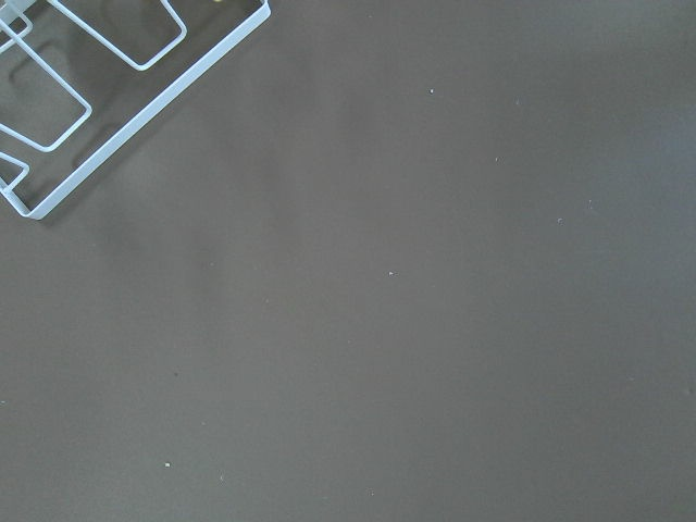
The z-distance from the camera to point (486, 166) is 36 centimetres.
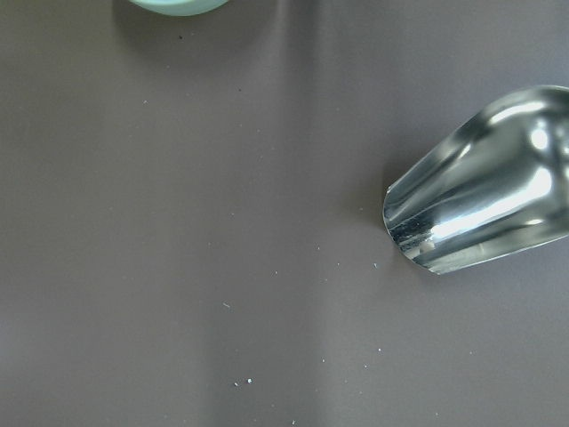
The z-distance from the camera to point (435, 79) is 31 centimetres.
